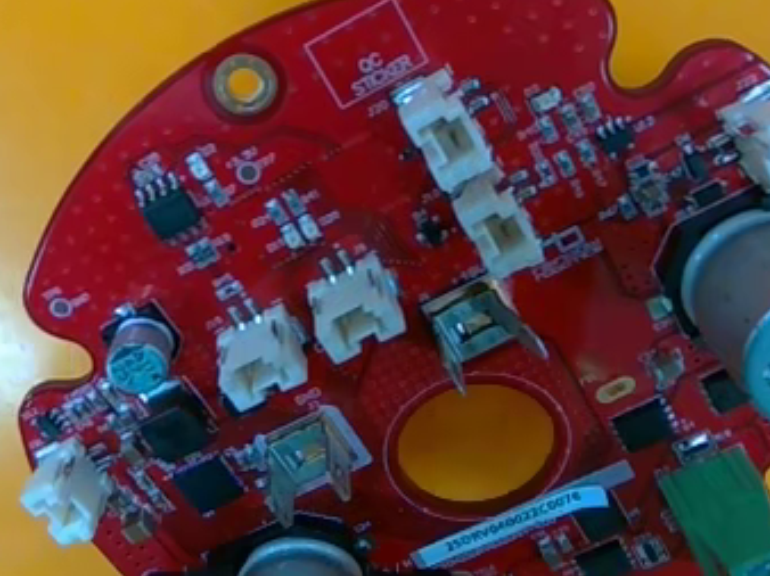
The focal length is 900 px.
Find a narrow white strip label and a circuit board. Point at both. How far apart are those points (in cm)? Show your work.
Narrow white strip label: pixel (547, 508), depth ≈ 11.7 cm
Circuit board: pixel (308, 235), depth ≈ 10.4 cm
Gap across the image ≈ 4.8 cm
Depth gap = 11.7 - 10.4 = 1.3 cm
Total distance = sqrt(gap across the image^2 + depth gap^2) = sqrt(4.8^2 + 1.3^2) = 5.0 cm
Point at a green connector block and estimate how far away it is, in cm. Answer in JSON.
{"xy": [725, 513], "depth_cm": 10.7}
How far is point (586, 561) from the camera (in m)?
0.119
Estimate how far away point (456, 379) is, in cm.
11.0
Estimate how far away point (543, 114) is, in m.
0.098
